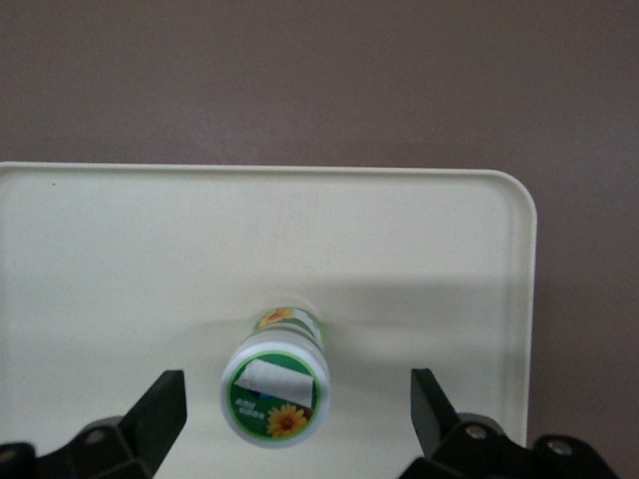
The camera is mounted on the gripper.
Tell me the horizontal and vertical moves to align the end effector with the green gum at (277,384).

Left 0.5 in, down 0.8 in

Depth of the green gum at (277,384) from the viewer?
a. 7.3 in b. 3.5 in

a. 7.3 in

